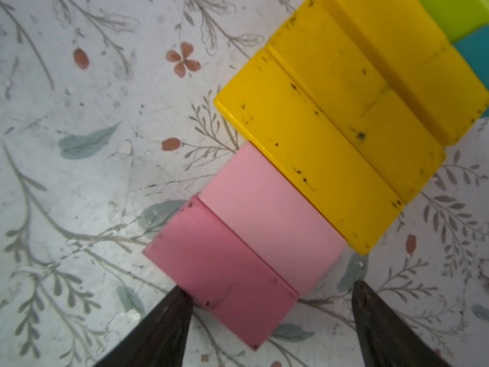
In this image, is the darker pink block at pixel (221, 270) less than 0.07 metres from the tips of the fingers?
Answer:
Yes.
